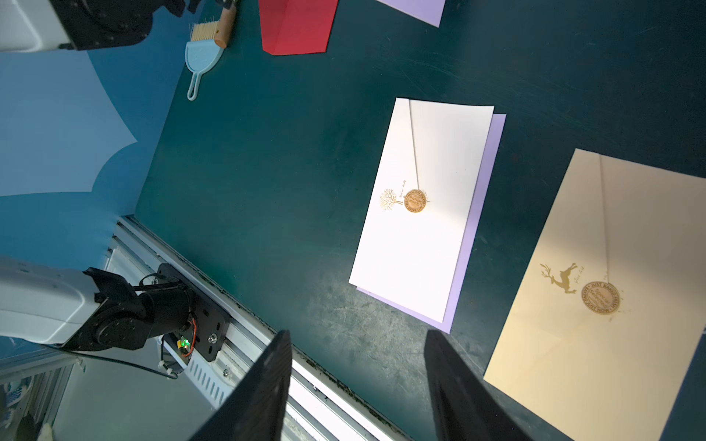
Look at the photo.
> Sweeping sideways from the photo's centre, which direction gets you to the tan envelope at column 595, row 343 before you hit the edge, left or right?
Right.
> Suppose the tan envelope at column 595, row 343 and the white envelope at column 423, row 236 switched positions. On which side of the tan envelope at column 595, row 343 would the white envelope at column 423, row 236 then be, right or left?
Right.
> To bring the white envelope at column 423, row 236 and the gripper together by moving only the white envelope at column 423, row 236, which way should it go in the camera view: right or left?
Left.
